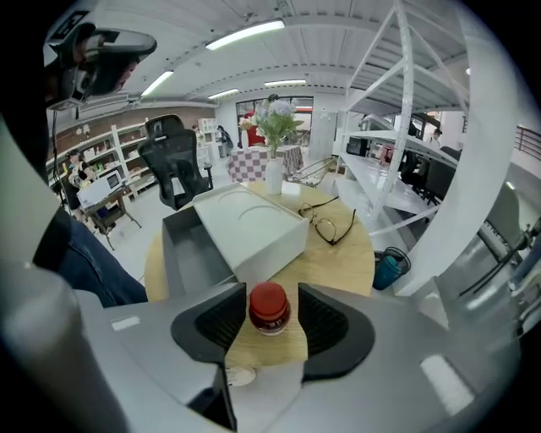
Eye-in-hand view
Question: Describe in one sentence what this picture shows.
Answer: A gripper's black fingers are around a small red-capped container at a round wooden table holding a grey and white box, a pair of glasses and a vase of flowers, in a bright room with shelves and office chairs.

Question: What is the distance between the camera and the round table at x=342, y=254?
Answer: ~24.4 cm.

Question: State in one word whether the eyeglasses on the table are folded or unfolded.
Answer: Unfolded

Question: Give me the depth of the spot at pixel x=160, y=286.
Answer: ~19.1 cm.

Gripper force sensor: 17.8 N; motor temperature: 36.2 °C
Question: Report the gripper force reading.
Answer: 17.8 N

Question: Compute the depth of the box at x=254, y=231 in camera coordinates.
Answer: ~20.1 cm.

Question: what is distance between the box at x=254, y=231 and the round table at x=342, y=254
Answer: ~19.0 cm.

